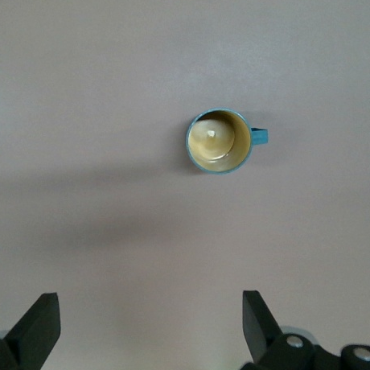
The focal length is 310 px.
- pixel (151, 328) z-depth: 55 centimetres
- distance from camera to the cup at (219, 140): 48 centimetres
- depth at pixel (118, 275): 53 centimetres
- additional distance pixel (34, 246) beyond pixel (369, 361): 42 centimetres
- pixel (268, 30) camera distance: 45 centimetres
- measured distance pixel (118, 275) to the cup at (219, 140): 28 centimetres
